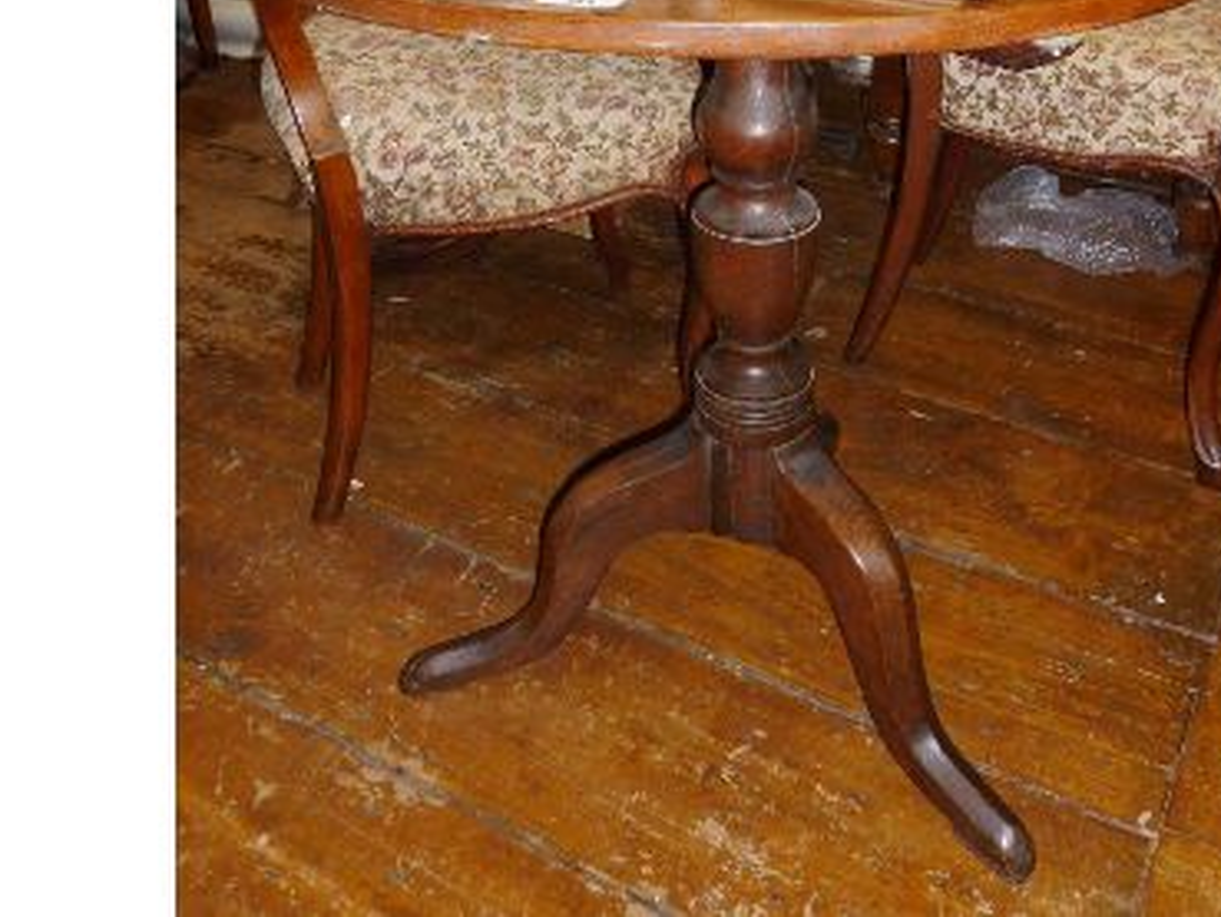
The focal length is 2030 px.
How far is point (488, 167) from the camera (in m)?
1.879
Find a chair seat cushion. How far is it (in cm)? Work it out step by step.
Position in the image: (488, 124)
Edge pixels: (266, 107), (693, 137)
Span in the image = sqrt((693 - 266)^2 + (137 - 107)^2) = 428 px
Actual span ≈ 39.9 cm
Distance = focal length * actual span / span in the image = 2030 * 39.9 / 428 = 189.2 cm
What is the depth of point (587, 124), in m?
1.890
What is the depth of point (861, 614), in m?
1.729
